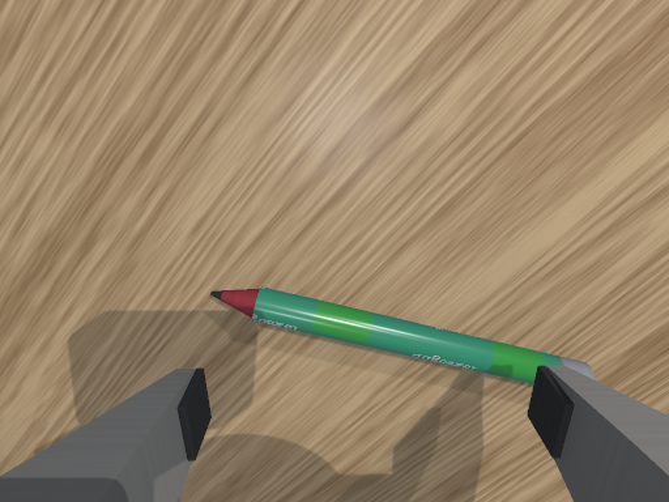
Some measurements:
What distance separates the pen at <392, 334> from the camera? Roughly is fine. 119 mm
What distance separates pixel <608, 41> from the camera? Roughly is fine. 98 mm
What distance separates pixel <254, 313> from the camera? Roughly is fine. 115 mm
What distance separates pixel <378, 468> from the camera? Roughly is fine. 153 mm
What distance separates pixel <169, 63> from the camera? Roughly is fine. 100 mm
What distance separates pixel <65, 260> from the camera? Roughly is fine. 120 mm
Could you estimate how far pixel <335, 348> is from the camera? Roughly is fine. 132 mm
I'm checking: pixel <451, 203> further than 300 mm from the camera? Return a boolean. False
